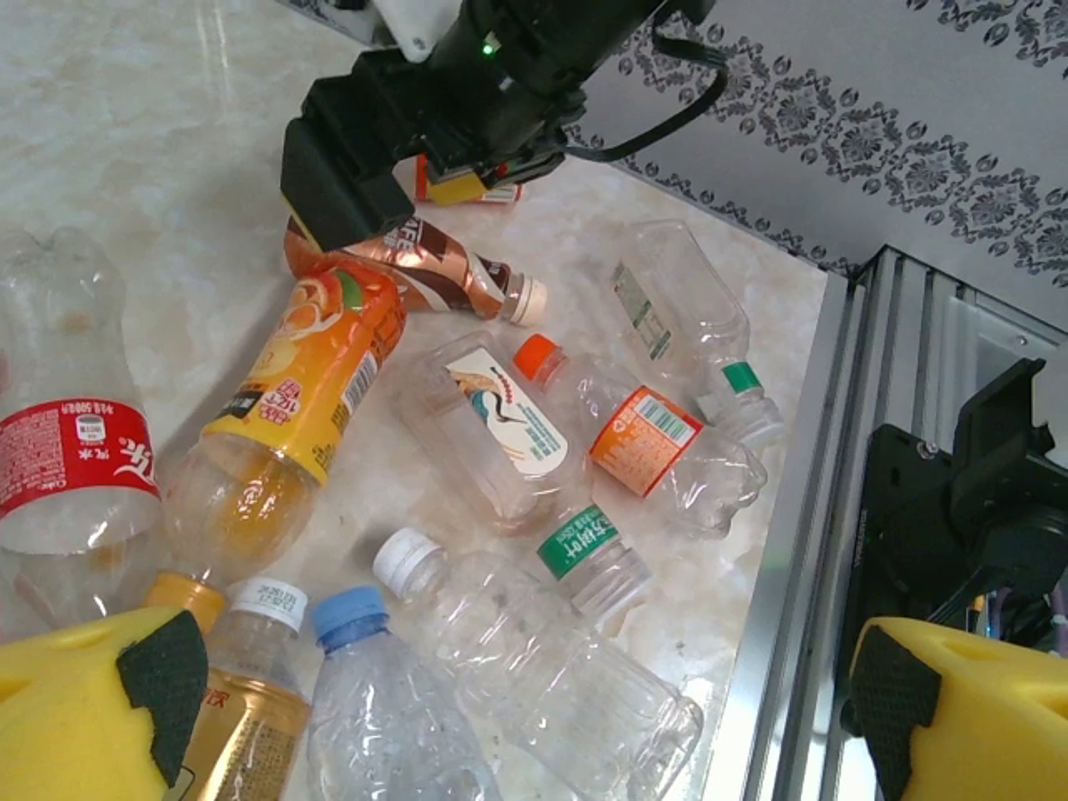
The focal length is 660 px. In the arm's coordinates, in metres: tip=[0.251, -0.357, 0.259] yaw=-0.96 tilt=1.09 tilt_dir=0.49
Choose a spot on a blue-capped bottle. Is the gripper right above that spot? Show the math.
Blue-capped bottle: pixel (392, 720)
Where the gripper would land: (403, 788)
Error right in the picture: about -0.007 m
Error up in the picture: about 0.025 m
Picture right, in the arm's axes = (cos(yaw), sin(yaw)) = (cos(-0.96), sin(-0.96)) = (0.574, -0.819)
Picture up, in the arm's axes = (-sin(yaw), cos(yaw)) = (0.819, 0.574)
Move = error right * picture right + error up * picture up = -0.007 * (0.574, -0.819) + 0.025 * (0.819, 0.574) = (0.016, 0.020) m
New position = tip + move = (0.251, -0.357) + (0.016, 0.020) = (0.267, -0.337) m
Length of the move = sqrt(0.016^2 + 0.020^2) = 0.026 m
Lined up (within 0.02 m)? 0.026 >= 0.02, so no
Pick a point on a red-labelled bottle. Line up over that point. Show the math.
Red-labelled bottle: pixel (67, 469)
Where the gripper would land: (403, 788)
Error right in the picture: about -0.154 m
Error up in the picture: about 0.106 m
Picture right, in the arm's axes = (cos(yaw), sin(yaw)) = (cos(-0.96), sin(-0.96)) = (0.574, -0.819)
Picture up, in the arm's axes = (-sin(yaw), cos(yaw)) = (0.819, 0.574)
Move = error right * picture right + error up * picture up = -0.154 * (0.574, -0.819) + 0.106 * (0.819, 0.574) = (-0.002, 0.187) m
New position = tip + move = (0.251, -0.357) + (-0.002, 0.187) = (0.249, -0.170) m
Length of the move = sqrt((-0.002)^2 + 0.187^2) = 0.187 m
Lined up before the move (within 0.02 m)? 0.187 >= 0.02, so no
